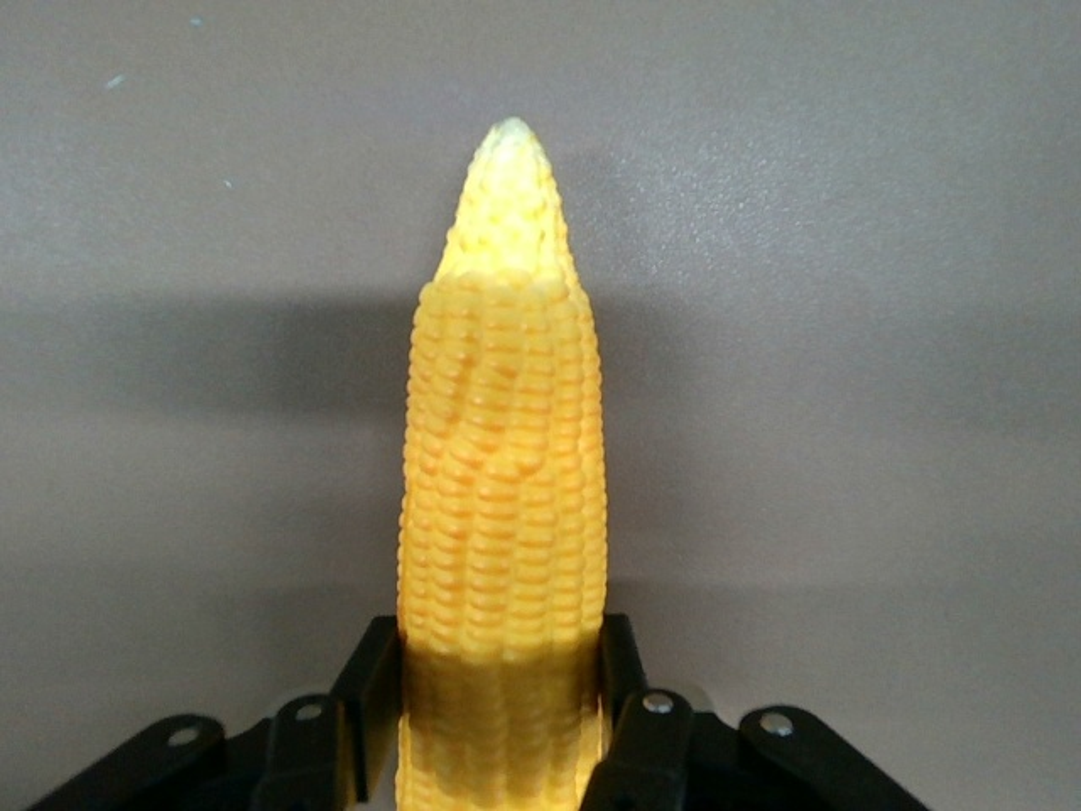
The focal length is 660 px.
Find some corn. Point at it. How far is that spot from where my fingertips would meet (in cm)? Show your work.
Where the fingertips would meet: pixel (501, 646), depth ≈ 16.4 cm
Corn: pixel (500, 544), depth ≈ 12.9 cm
Ahead = object depth − fingertip depth = 12.9 − 16.4 = -3.5 cm
Right of the fingertips ≈ 0.2 cm
Down from the fingertips ≈ -3.3 cm
Straight-line distance = √(ahead² + right² + down²) = √((-3.5)² + 0.2² + (-3.3)²) = 4.8 cm
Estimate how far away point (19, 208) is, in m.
0.15
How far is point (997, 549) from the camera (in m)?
0.16
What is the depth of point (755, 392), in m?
0.16
